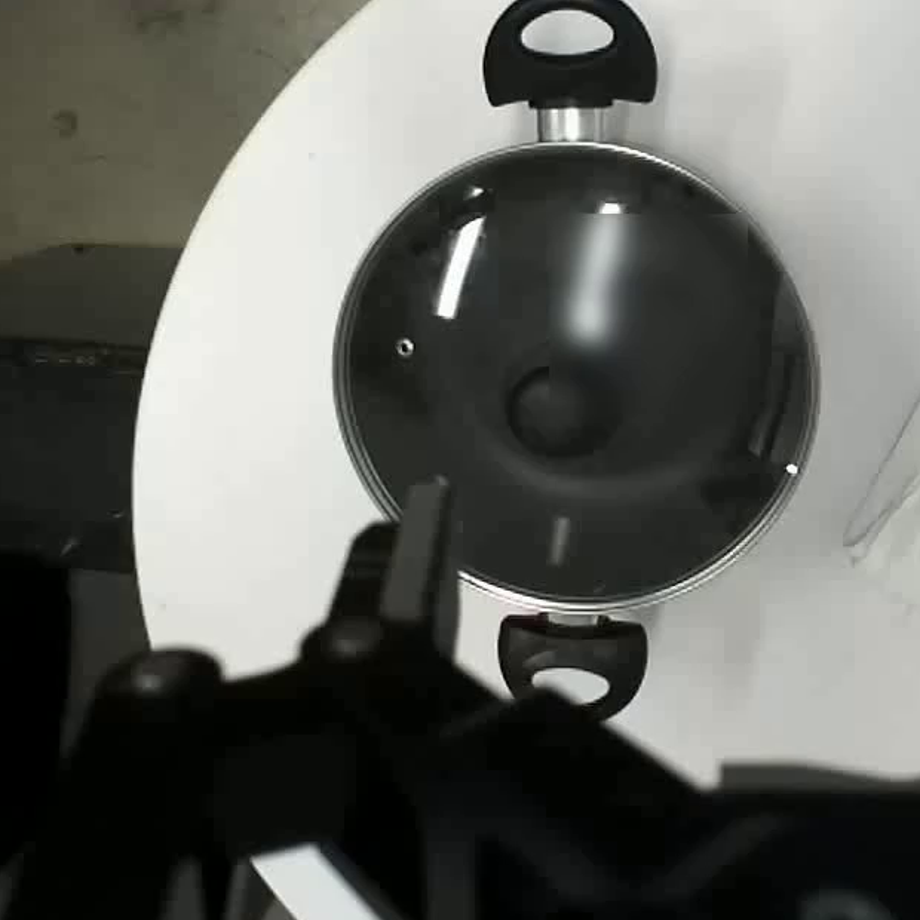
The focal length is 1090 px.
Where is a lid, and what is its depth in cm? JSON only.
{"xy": [576, 362], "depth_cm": 49.7}
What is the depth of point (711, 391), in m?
0.618
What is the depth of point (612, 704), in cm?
60.9
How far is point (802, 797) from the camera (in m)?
0.096
